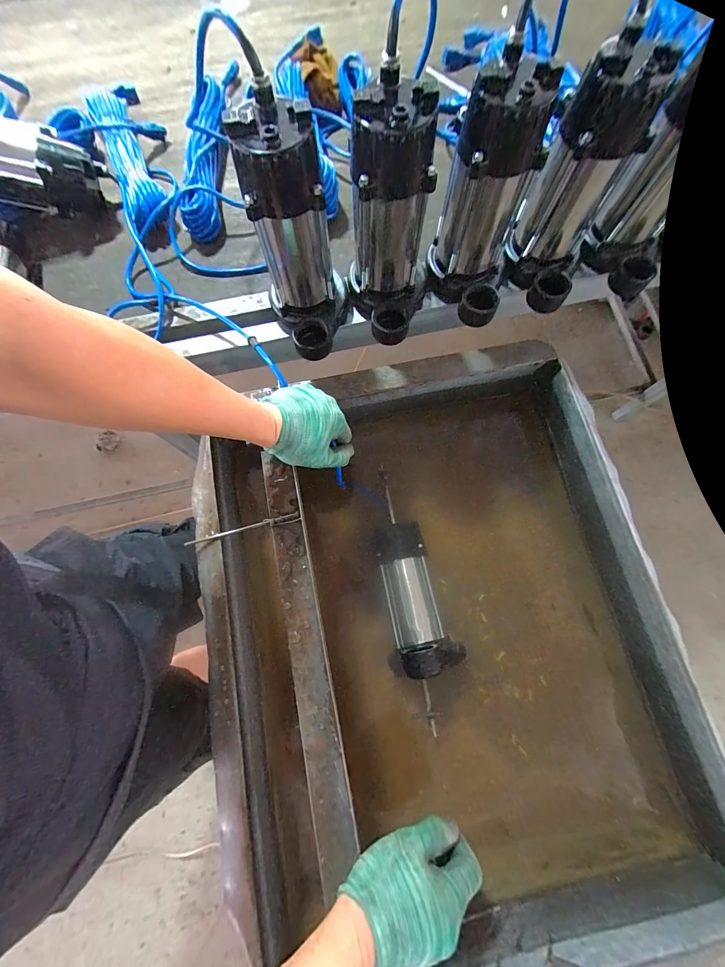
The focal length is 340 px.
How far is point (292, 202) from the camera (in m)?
0.380
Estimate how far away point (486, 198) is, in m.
0.387
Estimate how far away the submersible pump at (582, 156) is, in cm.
44.9
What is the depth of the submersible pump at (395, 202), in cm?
43.9
